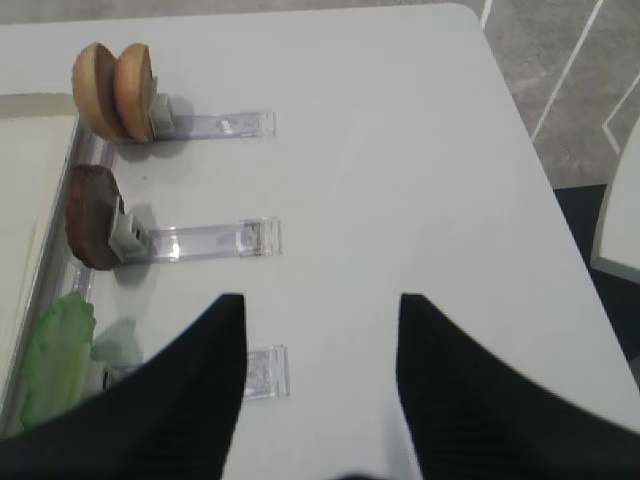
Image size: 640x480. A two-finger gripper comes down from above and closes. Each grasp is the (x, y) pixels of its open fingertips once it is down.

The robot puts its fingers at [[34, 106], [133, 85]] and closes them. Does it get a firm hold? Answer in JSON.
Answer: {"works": false, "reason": "finger_hits_object"}

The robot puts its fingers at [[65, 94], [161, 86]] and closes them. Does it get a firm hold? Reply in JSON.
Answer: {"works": true}

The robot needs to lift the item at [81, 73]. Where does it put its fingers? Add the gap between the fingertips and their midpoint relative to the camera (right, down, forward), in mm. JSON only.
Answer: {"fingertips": [[64, 102], [161, 73]], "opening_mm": 90, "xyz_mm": [-193, -127, 456]}

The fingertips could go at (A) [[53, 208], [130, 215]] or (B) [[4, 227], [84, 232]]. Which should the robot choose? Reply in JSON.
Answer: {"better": "A", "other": "finger_hits_object"}

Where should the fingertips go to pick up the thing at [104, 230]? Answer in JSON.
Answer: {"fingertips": [[52, 216], [131, 206]]}

